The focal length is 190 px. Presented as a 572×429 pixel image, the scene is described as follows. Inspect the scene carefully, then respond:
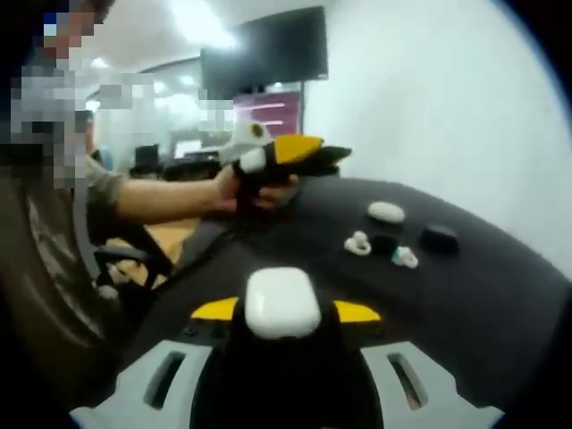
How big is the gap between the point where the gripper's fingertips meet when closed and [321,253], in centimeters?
7.0

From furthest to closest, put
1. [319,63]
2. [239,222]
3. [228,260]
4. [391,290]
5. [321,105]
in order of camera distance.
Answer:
[321,105] → [319,63] → [239,222] → [228,260] → [391,290]

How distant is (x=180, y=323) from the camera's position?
9.5cm

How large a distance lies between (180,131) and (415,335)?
3003 millimetres

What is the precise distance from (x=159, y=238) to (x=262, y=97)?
1932mm

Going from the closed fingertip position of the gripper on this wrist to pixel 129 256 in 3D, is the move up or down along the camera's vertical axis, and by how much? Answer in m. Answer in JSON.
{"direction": "down", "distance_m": 0.053}

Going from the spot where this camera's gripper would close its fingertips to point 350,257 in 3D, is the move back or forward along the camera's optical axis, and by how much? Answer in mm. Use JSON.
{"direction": "forward", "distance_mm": 55}

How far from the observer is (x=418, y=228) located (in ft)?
0.841

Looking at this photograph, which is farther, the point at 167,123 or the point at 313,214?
the point at 167,123

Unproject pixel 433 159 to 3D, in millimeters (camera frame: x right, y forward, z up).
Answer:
(530, 507, 202)

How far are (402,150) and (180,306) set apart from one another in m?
0.876

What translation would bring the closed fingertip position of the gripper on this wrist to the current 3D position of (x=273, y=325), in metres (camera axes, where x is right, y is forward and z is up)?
(-0.018, -0.048, 0.002)

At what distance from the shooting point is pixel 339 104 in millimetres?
1153

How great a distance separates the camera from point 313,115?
5.620 ft

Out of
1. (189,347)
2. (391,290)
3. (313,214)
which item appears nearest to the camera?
(189,347)

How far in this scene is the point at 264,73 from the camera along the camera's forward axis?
0.594 m

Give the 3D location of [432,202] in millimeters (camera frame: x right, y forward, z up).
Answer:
(428, 437, 39)

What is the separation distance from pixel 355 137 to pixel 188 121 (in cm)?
236.7

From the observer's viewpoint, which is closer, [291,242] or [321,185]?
[291,242]

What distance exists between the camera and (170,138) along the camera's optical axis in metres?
2.227

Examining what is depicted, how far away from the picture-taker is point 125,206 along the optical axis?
0.230 m

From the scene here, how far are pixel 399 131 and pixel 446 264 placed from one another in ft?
2.409

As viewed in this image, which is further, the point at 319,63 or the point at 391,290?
the point at 319,63

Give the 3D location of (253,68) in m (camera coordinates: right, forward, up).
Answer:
(-0.139, 0.600, 0.610)

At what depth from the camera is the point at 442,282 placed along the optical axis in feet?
0.420

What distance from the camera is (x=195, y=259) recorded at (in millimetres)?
170

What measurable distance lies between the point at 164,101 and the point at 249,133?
9.845 feet
